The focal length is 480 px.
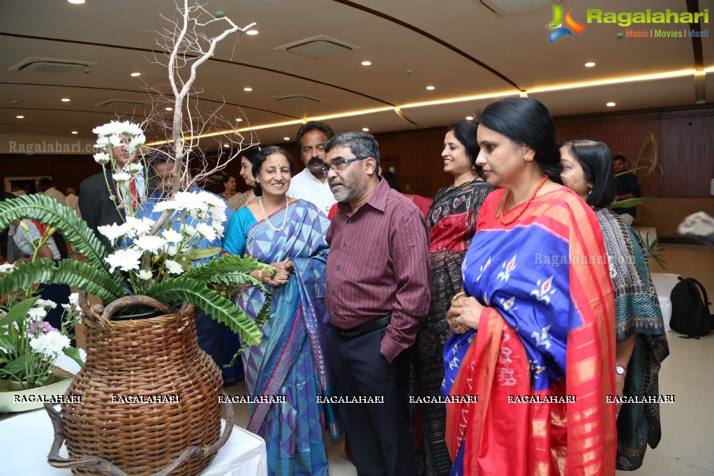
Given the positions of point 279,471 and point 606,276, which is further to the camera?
point 279,471

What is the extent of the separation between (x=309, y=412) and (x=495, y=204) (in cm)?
136

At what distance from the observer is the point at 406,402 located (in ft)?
6.87

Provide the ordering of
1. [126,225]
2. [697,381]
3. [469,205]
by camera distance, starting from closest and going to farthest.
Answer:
[126,225]
[469,205]
[697,381]

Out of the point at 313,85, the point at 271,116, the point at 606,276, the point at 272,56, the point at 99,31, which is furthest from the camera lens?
the point at 271,116

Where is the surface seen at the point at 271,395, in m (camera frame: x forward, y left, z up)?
(2.25, 0.40, -0.73)

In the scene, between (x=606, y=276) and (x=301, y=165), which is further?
(x=301, y=165)

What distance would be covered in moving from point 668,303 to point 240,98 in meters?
8.26

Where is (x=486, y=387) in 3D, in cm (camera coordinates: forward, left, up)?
(138, -37, -43)

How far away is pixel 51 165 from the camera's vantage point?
17062 mm

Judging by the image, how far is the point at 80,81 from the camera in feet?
26.5

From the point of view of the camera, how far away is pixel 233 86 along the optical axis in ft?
28.6

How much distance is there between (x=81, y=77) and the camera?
7.82 m

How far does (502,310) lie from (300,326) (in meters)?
1.16

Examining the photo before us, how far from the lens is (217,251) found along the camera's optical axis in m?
1.09

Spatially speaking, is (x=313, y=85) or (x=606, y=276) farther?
(x=313, y=85)

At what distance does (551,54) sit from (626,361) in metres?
6.42

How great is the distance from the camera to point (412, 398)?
2217mm

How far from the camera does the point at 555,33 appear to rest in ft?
19.7

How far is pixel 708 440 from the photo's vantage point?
8.38 feet

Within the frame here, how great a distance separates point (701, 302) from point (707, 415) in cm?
193

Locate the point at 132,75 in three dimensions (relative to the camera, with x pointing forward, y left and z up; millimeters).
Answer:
(7797, 3633, 2623)

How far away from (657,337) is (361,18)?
15.9ft
